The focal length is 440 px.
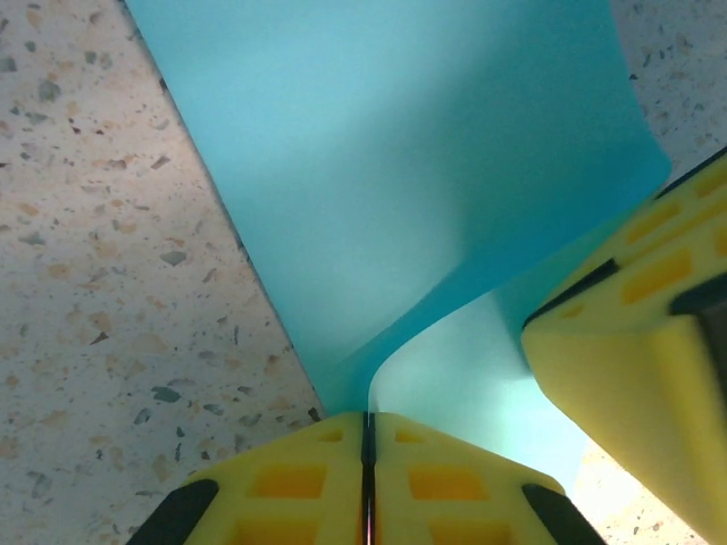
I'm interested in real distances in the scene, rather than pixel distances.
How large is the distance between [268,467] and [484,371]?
52 mm

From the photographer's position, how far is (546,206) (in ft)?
0.326

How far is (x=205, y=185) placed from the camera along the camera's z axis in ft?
0.273

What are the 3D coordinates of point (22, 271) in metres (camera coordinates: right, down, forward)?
(-0.060, 0.000, 0.077)

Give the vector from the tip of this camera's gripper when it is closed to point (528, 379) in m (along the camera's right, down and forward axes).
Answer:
(0.036, -0.010, 0.007)

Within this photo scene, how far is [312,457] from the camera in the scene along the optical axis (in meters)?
0.071

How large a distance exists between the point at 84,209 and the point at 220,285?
0.090ft

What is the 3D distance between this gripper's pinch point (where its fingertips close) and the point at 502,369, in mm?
33

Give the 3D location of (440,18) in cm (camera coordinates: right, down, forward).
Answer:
(1.6, -5.2, 9.0)

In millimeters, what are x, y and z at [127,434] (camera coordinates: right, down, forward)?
(-45, 31, 84)

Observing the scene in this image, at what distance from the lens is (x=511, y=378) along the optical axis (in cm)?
9.9

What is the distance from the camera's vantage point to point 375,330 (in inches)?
3.66

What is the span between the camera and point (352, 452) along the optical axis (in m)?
0.071

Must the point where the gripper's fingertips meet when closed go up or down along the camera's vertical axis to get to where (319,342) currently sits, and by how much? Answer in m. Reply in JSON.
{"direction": "up", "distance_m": 0.020}

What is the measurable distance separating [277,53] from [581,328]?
0.072 meters

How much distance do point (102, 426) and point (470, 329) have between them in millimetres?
76

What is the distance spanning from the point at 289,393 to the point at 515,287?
0.178 ft

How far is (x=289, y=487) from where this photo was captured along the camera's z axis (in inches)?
2.82

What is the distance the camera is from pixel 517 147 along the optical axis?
0.097 metres

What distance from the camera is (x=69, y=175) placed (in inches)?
3.06

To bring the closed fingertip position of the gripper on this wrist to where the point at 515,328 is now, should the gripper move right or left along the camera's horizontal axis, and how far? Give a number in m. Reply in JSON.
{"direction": "right", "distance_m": 0.033}

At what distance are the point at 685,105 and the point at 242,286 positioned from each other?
0.113 metres
